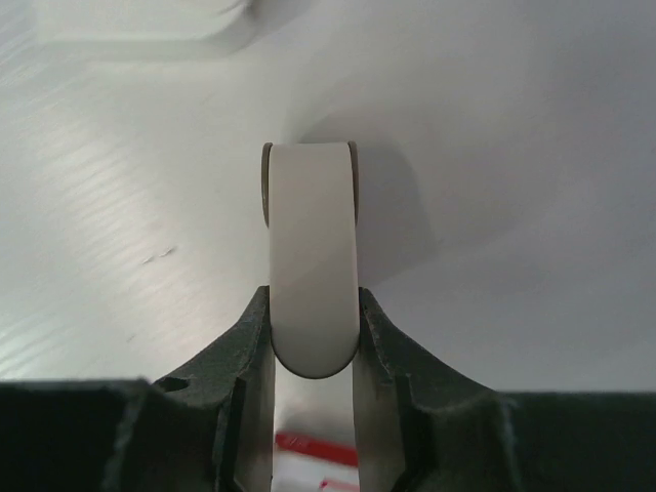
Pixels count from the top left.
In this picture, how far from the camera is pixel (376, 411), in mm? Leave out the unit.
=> 81
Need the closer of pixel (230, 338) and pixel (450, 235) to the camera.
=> pixel (230, 338)
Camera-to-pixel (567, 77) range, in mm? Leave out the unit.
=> 143
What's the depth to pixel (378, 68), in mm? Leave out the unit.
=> 142
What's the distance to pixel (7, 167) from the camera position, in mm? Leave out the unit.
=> 147
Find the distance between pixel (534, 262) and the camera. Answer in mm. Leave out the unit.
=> 153
